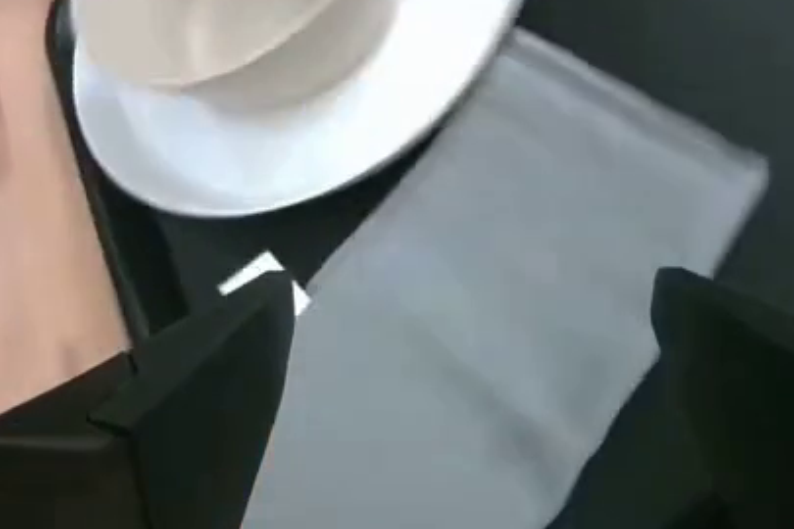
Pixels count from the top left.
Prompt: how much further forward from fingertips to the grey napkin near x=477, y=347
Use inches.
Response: About 4.7 inches, forward only.

